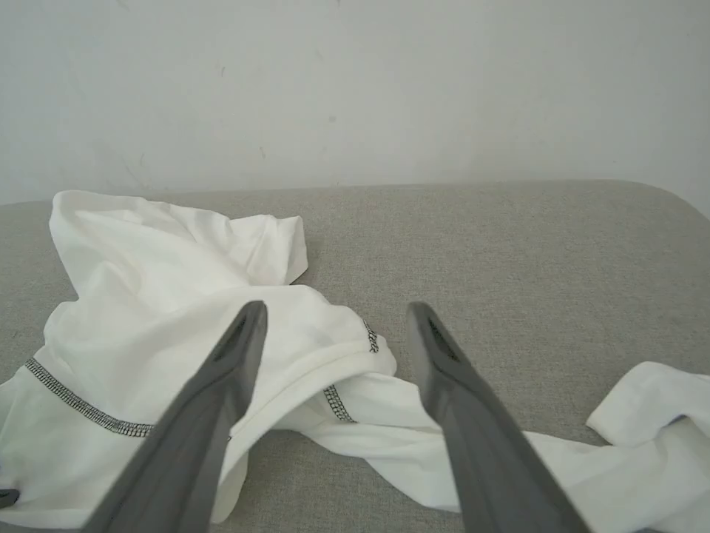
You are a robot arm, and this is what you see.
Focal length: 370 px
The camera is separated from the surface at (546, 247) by 35 cm.
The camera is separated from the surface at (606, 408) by 22 cm.
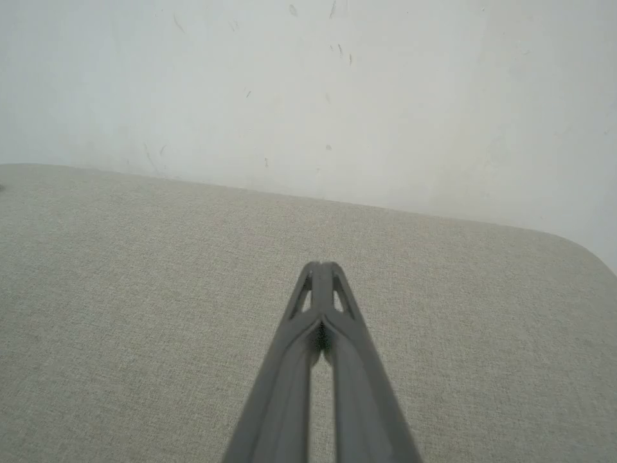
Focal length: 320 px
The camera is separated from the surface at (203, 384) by 24 cm.
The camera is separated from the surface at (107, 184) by 51 cm.
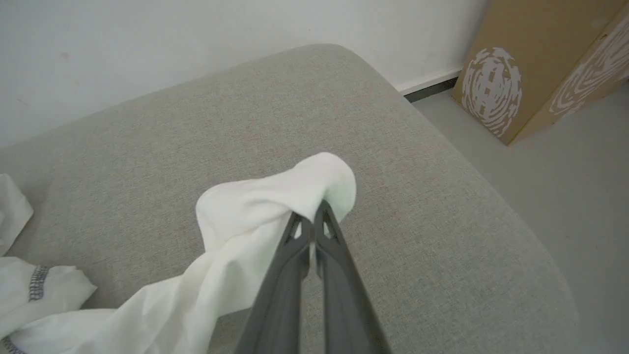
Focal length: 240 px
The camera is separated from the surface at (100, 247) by 21 cm.
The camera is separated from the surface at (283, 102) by 31 cm.
